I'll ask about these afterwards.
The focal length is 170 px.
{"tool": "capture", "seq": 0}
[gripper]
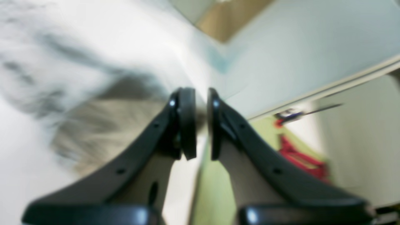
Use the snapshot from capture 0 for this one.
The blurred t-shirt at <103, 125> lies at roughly 0.30 m from the camera.
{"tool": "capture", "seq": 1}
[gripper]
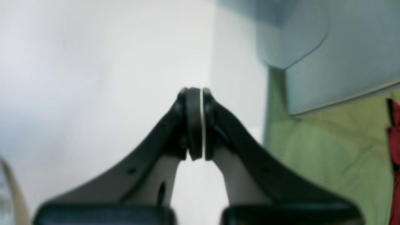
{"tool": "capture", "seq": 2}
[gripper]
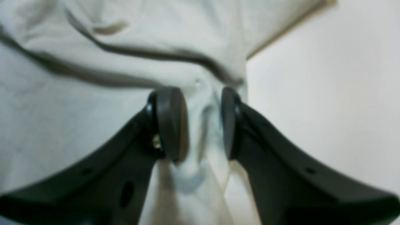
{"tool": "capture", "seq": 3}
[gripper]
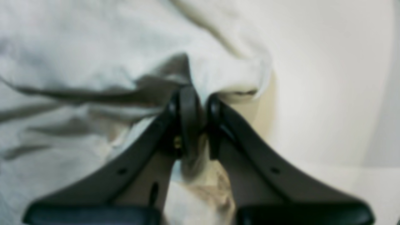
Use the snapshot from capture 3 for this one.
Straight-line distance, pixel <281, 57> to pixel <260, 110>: 0.07 m.
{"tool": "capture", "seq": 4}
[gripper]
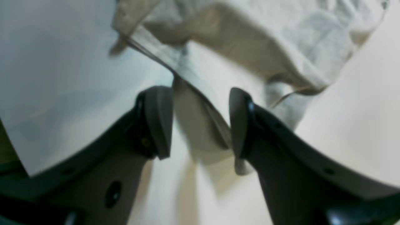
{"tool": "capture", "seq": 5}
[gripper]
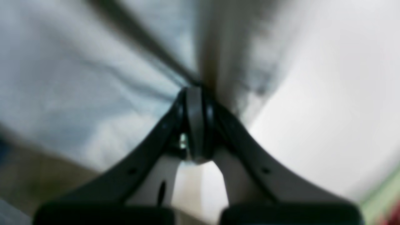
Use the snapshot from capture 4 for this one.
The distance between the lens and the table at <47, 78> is 0.14 m.
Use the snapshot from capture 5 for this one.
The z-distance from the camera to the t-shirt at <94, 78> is 0.09 m.
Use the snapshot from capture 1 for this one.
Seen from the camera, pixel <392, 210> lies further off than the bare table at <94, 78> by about 0.10 m.
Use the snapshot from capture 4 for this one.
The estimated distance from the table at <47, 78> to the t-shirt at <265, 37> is 0.20 m.
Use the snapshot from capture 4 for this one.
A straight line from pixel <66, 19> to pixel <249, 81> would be 0.18 m long.
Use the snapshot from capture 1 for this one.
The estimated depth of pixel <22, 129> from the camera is 0.21 m.
